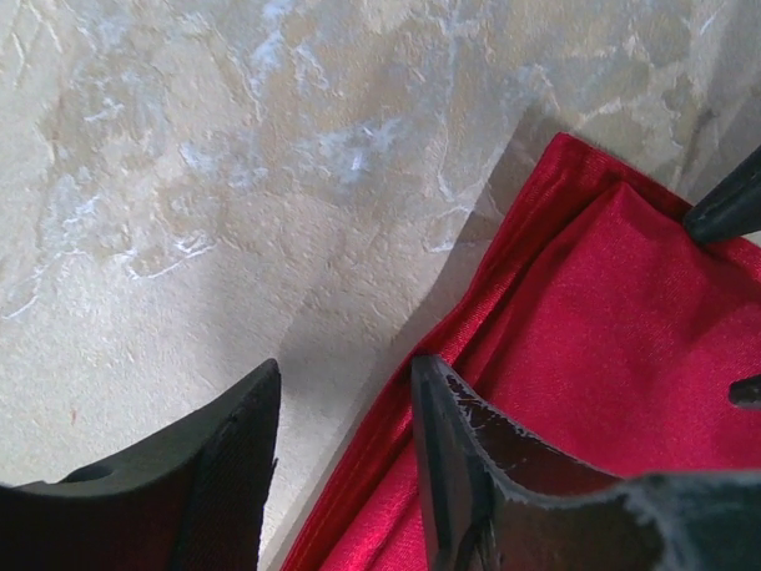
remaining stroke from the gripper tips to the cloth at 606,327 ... 0.8 centimeters.
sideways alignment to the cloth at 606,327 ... Right 7.0 centimeters.
